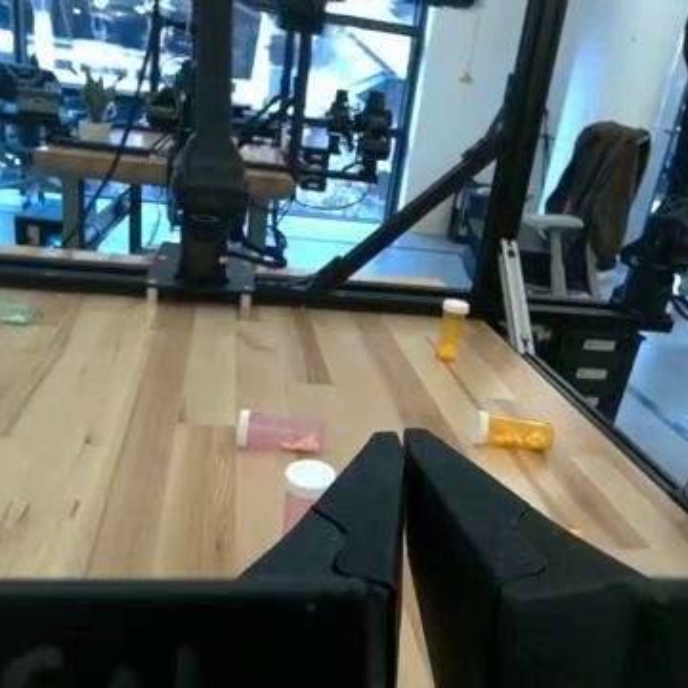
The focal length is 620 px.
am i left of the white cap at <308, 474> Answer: no
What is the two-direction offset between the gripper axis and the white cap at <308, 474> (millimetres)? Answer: left: 28, down: 115
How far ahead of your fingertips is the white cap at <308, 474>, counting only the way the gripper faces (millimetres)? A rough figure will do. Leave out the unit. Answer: 183
